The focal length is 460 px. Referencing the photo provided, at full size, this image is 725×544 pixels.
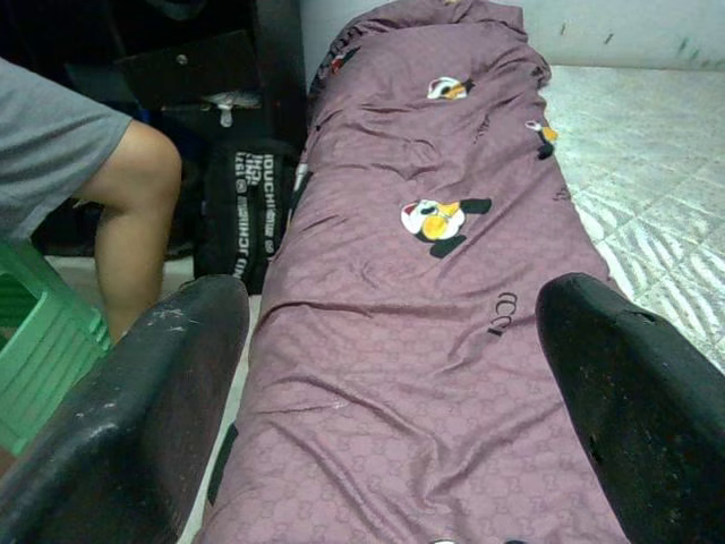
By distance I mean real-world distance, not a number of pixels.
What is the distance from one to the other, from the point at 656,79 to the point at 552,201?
2.314 ft

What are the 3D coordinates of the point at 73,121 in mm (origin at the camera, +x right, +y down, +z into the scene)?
(-401, -205, 635)

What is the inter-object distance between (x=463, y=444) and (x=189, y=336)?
40.3 centimetres

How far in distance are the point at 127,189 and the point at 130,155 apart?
0.172ft

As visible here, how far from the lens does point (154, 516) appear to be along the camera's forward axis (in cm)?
6.3

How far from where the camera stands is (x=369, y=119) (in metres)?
0.869

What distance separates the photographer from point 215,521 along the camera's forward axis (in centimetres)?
41.2

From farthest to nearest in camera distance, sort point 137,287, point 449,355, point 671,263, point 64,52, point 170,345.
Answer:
point 64,52, point 137,287, point 671,263, point 449,355, point 170,345

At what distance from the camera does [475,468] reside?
0.411 meters

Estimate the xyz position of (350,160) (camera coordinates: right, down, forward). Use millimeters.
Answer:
(-23, -187, 784)

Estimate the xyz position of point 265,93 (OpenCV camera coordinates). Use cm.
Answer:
(-20.4, -36.8, 95.6)

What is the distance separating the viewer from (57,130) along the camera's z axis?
0.623m

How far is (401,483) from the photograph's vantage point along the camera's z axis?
401mm

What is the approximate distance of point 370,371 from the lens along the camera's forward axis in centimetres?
48.5

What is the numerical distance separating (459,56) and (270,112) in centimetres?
43.3

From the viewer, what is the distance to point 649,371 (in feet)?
0.212

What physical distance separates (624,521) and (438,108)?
0.908m

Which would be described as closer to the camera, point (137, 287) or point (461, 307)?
point (461, 307)

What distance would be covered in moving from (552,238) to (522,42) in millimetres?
664

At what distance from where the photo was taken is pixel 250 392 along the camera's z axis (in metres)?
0.510

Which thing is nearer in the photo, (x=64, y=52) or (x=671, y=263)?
(x=671, y=263)

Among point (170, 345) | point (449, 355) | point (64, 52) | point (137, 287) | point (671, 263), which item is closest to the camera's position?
point (170, 345)

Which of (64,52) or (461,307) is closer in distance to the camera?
(461,307)
